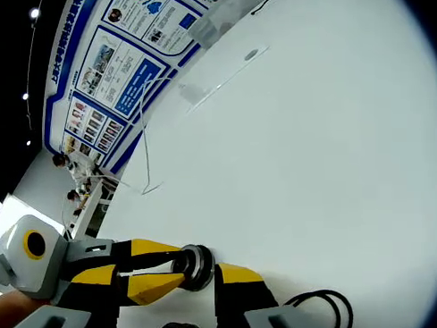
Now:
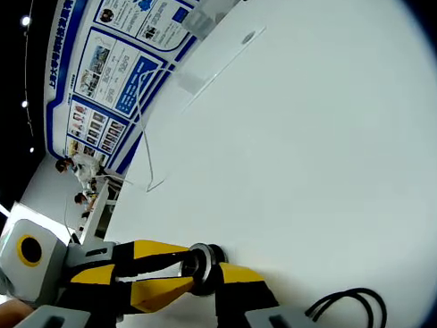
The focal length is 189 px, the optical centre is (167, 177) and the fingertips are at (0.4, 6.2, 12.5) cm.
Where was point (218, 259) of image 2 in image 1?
[207, 259]
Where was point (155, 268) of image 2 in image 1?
[150, 265]
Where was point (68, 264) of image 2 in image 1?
[68, 259]
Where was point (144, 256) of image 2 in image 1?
[140, 253]
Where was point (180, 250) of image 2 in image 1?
[173, 250]
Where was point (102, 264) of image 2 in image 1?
[102, 262]
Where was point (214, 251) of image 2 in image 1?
[203, 252]
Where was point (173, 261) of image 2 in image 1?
[167, 259]
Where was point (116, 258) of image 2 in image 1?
[115, 255]
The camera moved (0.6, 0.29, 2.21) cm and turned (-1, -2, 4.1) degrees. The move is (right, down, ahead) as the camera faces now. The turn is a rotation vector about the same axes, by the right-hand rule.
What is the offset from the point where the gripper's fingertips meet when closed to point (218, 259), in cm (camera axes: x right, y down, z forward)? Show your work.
Match in image 1: (207, 259)
Lens distortion: too large to triangulate
Depth ≈ 12.6 cm
Right of the camera ≈ 3.8 cm
Down from the camera ≈ 6.0 cm
Offset = (right, down, depth) - fingertips = (3.8, 6.0, 12.6) - (0.4, 6.2, 12.5) = (3.4, -0.2, 0.1) cm
Between the fingers? maybe
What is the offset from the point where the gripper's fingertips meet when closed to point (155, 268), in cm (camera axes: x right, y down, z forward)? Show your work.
Match in image 1: (150, 265)
Lens distortion: small
With the camera's turn undone = (150, 265) rotated by (1, 2, -4.1) degrees = (163, 262)
Parallax in x = 163 - 155 = 8 px, too small to triangulate
Depth ≈ 15.2 cm
Right of the camera ≈ -1.1 cm
Down from the camera ≈ 8.0 cm
Offset = (right, down, depth) - fingertips = (-1.1, 8.0, 15.2) - (0.4, 6.2, 12.5) = (-1.5, 1.8, 2.7) cm
Between the fingers? no
